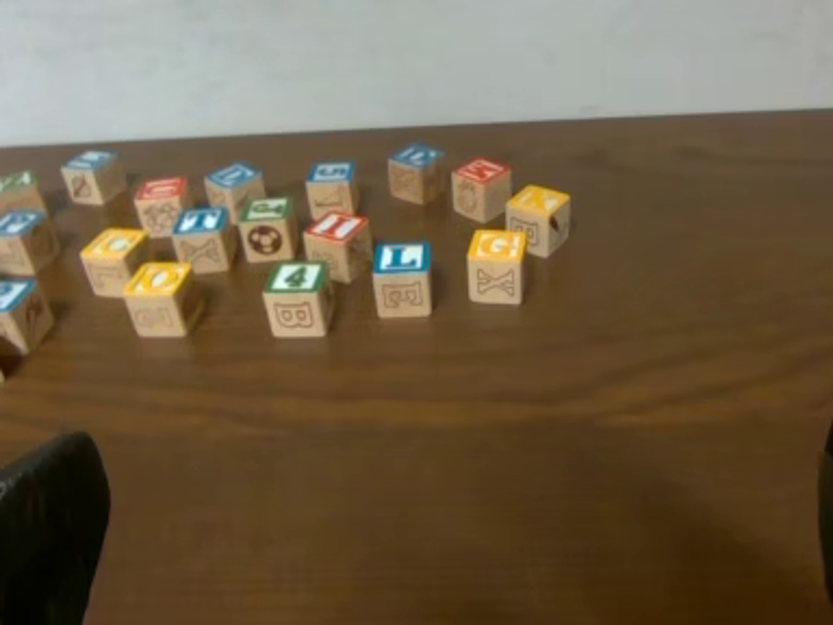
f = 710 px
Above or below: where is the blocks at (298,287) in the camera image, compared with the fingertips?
The blocks at (298,287) appears above the fingertips in the camera image.

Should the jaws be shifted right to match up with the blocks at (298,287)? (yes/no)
no

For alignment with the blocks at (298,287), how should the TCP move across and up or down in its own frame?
Shift 0.081 meters to the left and 0.111 meters down.

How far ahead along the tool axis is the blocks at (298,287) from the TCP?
Close to 0.255 meters.

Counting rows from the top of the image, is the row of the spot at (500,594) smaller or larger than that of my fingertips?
The row number is larger for the spot at (500,594).

